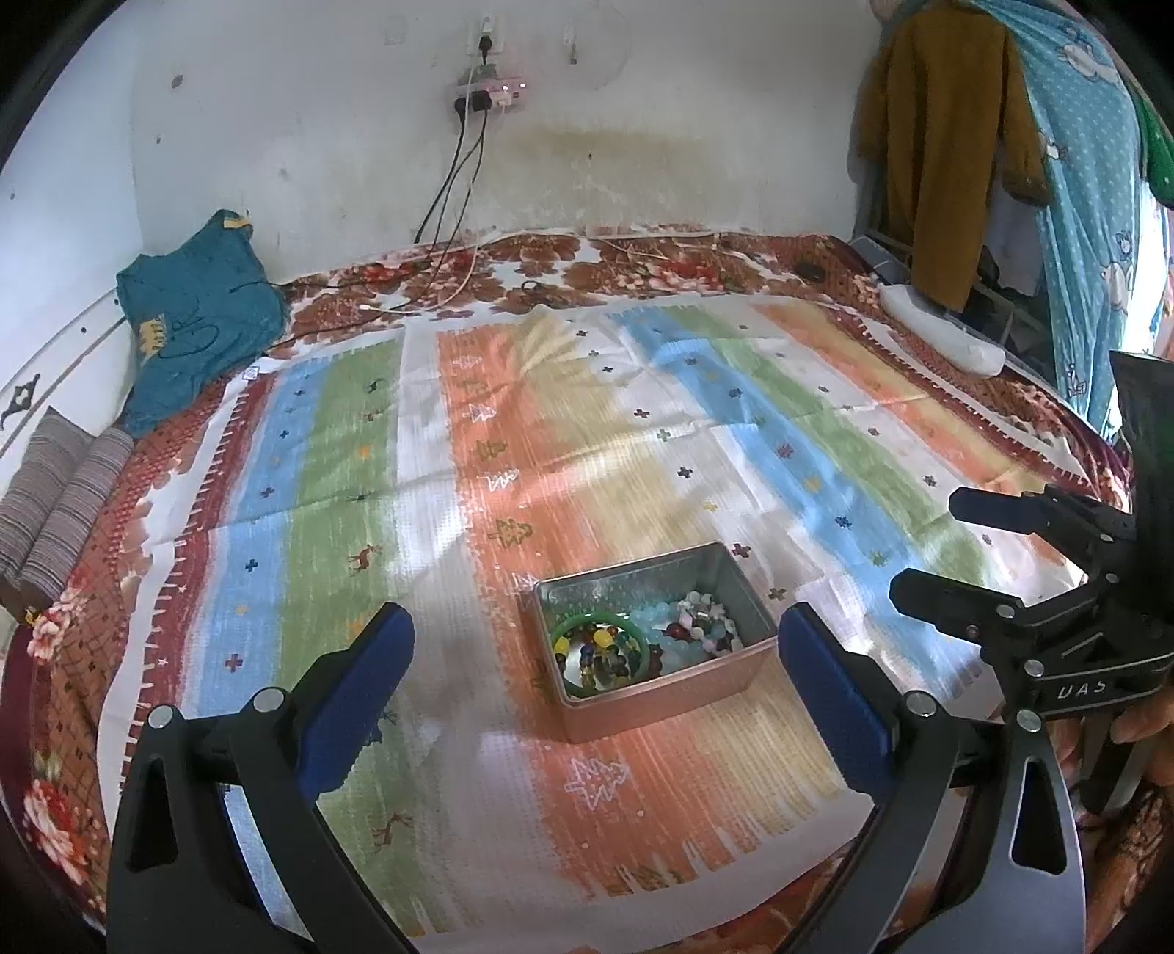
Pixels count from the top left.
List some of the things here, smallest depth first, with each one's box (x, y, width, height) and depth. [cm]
rectangular metal tray: [530, 542, 247, 200]; 33.0 cm
white pillow: [880, 285, 126, 92]; 74.7 cm

